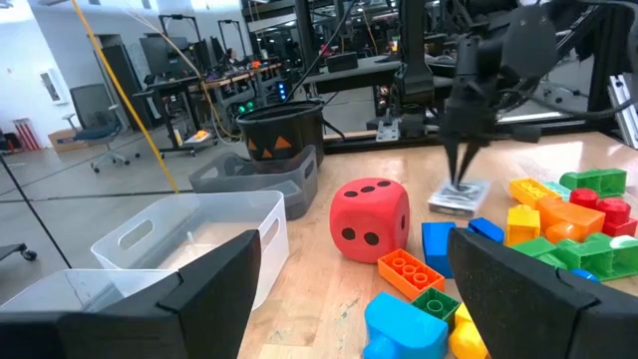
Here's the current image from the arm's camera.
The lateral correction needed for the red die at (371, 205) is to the right.
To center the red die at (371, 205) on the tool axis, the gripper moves 4.3 cm to the right and 8.8 cm down.
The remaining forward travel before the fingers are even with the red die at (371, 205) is 22.6 cm.
